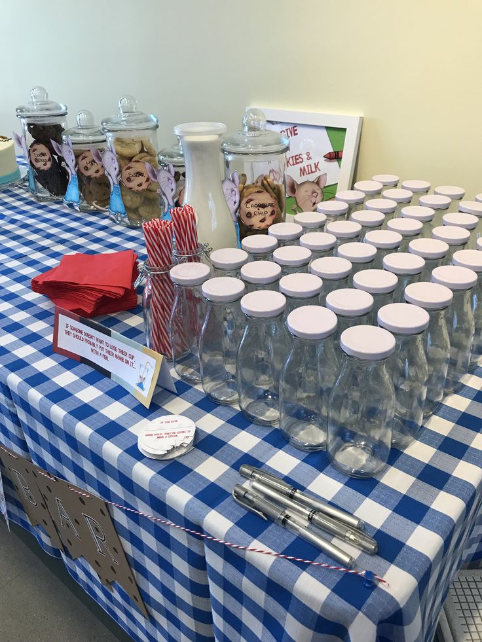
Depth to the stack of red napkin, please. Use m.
Approx. 1.007 m.
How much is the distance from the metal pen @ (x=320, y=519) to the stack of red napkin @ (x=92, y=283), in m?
Approx. 0.505 m.
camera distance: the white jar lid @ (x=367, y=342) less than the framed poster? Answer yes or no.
Yes.
